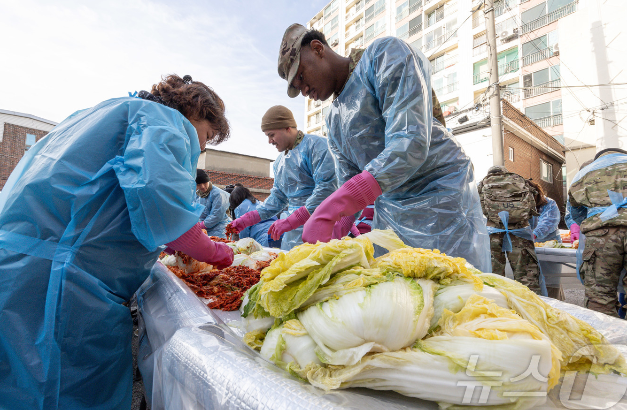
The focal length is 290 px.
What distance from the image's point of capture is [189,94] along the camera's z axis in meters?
2.04

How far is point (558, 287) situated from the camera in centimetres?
574

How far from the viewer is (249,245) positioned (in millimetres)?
3026

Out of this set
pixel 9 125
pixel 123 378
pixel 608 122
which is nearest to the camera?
pixel 123 378

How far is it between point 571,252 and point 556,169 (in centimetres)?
1948

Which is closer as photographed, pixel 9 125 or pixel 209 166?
pixel 209 166

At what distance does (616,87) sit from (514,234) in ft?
42.5

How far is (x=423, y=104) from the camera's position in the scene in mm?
1805

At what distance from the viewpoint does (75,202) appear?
141cm

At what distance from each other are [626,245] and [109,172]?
4950mm

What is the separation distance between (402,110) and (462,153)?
0.65 m

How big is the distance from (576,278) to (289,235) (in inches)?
226

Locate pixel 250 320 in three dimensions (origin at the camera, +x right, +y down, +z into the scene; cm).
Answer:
(-23, 43, 110)

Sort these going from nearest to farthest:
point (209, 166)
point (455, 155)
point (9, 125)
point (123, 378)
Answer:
point (123, 378) < point (455, 155) < point (209, 166) < point (9, 125)

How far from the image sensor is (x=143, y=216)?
1407 millimetres

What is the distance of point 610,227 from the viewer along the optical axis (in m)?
3.41

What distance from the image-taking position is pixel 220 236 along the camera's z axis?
717cm

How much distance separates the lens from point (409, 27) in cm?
2960

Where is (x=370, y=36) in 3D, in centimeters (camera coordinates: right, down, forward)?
(672, -1995, 3459)

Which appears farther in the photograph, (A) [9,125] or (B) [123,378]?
(A) [9,125]

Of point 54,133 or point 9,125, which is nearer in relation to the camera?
point 54,133

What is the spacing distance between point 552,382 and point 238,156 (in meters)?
21.6

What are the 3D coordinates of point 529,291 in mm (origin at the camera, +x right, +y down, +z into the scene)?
(766, 306, 1042)
